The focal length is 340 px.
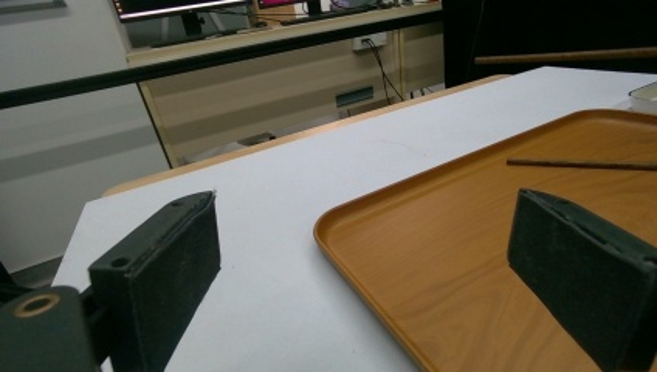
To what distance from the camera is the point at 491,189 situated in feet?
0.94

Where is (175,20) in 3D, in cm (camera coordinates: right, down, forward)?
(-77.0, -82.8, 167.6)

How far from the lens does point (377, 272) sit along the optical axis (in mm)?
220

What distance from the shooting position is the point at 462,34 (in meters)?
1.41

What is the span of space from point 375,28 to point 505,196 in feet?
3.63

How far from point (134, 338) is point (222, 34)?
1587 millimetres

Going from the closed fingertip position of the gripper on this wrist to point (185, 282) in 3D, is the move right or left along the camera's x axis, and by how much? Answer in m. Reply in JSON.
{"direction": "left", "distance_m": 0.043}

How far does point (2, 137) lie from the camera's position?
1.08 m

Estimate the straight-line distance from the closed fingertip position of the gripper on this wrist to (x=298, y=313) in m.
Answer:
0.12

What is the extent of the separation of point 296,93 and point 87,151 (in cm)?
82.9

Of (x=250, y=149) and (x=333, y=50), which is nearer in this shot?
(x=250, y=149)

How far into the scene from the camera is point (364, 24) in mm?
1193

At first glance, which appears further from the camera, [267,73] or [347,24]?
[267,73]

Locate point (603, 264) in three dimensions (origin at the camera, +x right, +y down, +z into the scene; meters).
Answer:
(0.056, 0.016, 0.068)

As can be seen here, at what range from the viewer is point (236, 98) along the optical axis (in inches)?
54.55

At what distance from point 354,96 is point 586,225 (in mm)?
1604

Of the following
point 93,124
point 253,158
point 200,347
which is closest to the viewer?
point 200,347

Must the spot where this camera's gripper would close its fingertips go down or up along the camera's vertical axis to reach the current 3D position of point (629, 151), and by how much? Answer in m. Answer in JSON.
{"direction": "up", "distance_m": 0.039}

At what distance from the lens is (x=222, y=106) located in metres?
1.37

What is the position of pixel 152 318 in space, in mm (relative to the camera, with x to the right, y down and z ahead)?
(-34, 26, 65)

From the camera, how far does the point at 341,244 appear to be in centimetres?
25.1

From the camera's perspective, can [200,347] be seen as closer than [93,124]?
Yes

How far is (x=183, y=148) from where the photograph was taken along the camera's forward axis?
4.497 feet

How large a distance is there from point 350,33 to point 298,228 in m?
1.07

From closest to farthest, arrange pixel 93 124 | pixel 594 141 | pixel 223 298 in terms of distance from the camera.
pixel 223 298, pixel 594 141, pixel 93 124

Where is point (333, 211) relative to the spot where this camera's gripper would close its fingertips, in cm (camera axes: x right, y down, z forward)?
(-0.6, 1.3, 15.9)

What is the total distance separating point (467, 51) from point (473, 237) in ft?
4.67
